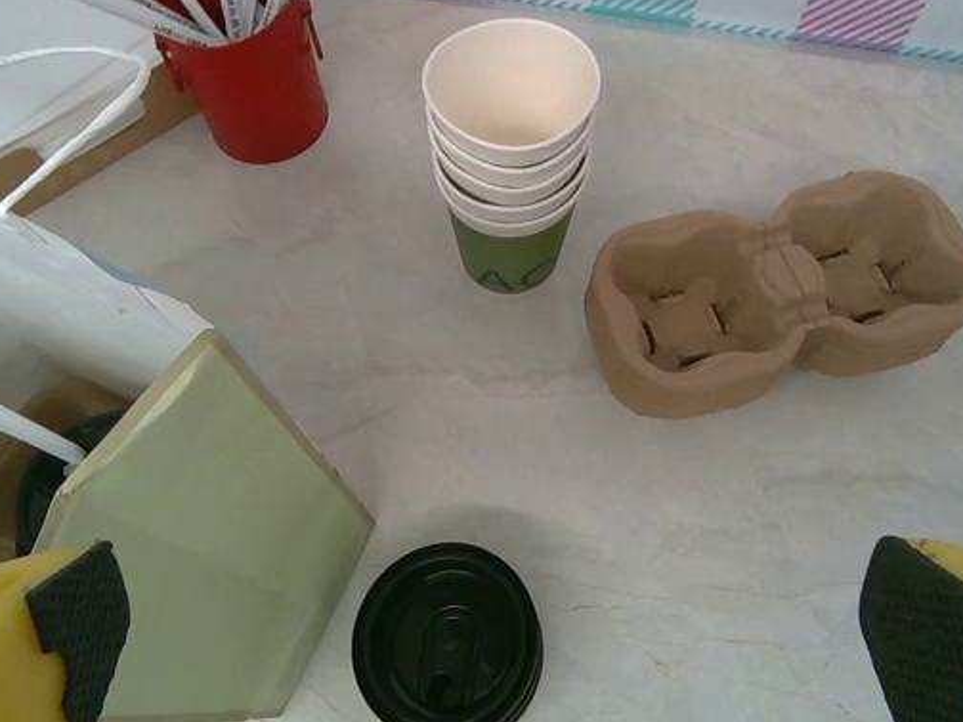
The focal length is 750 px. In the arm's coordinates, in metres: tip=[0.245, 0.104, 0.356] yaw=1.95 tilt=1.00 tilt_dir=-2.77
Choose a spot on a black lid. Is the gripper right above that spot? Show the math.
Black lid: pixel (448, 648)
Going straight down, the gripper lands at: (485, 699)
Error right in the picture ≈ -0.019 m
Error up in the picture ≈ 0.024 m
Picture right, in the arm's axes = (cos(yaw), sin(yaw)) = (cos(1.95), sin(1.95)) = (-0.370, 0.929)
Picture up, in the arm's axes = (-sin(yaw), cos(yaw)) = (-0.929, -0.370)
Move = error right · picture right + error up · picture up = -0.019 · (-0.370, 0.929) + 0.024 · (-0.929, -0.370) = (-0.015, -0.027) m
Goal = tip + move = (0.245, 0.104) + (-0.015, -0.027) = (0.230, 0.077) m
Distance to move = √((-0.015)² + (-0.027)²) = 0.031 m
Lined up (within 0.02 m)? 0.031 ≥ 0.02, so no
